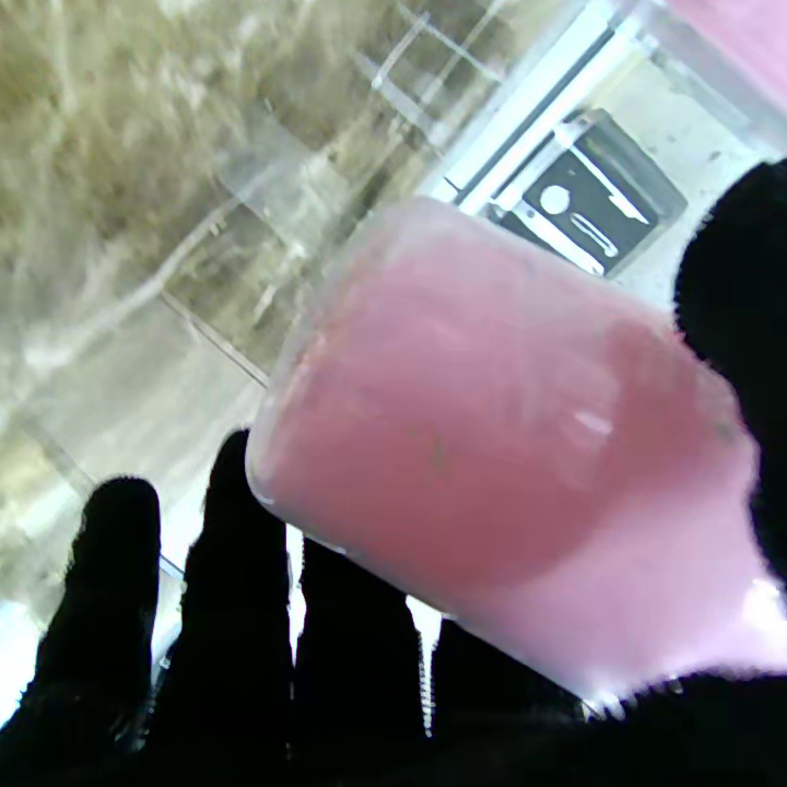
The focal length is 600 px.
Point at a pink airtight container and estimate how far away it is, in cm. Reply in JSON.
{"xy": [501, 444], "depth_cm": 8.0}
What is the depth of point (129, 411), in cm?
23.2
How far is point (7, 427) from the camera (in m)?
0.156
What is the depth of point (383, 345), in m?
0.080
